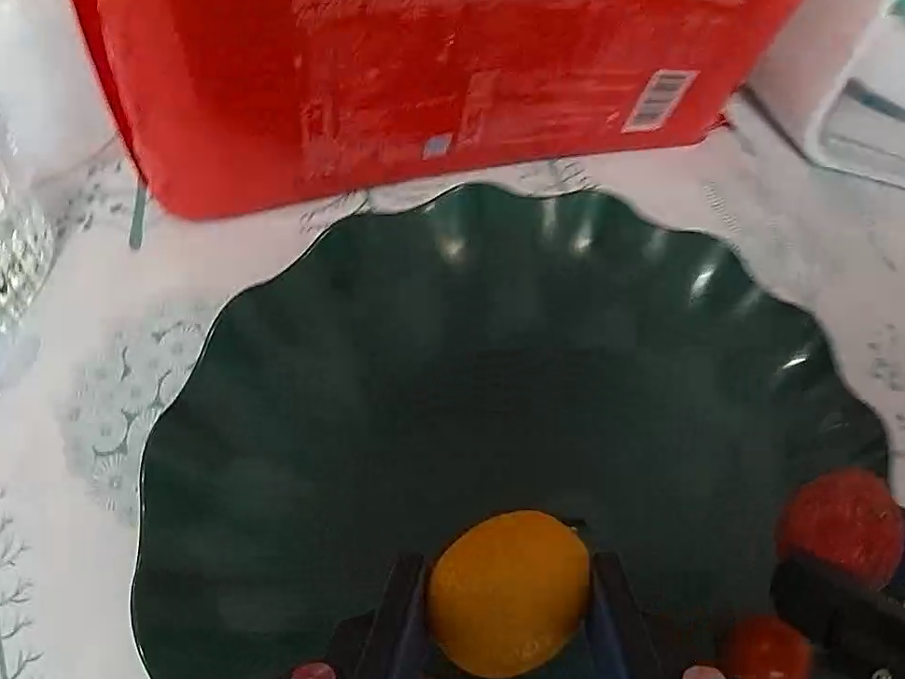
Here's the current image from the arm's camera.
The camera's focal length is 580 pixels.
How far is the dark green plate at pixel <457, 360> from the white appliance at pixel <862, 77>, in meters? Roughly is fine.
I get 0.26 m.
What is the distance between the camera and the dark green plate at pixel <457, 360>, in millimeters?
About 180 mm from the camera.
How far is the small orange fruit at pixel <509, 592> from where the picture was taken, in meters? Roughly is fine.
The depth is 0.10 m.
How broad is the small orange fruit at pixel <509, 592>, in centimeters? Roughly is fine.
I'd estimate 4 cm.
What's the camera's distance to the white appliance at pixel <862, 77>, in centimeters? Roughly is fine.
About 21 cm from the camera.
